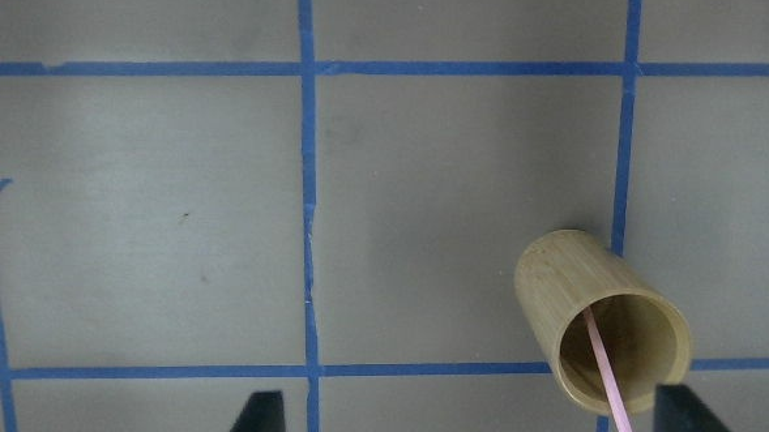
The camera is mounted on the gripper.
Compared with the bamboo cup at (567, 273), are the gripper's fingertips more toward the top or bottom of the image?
bottom
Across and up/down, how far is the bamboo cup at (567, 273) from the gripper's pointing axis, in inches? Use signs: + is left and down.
-3.2, 1.0
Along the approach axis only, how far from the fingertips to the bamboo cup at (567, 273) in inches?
8.9
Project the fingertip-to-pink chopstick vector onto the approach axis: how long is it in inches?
7.2
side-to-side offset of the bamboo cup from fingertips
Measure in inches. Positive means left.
-3.2
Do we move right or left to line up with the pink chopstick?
right
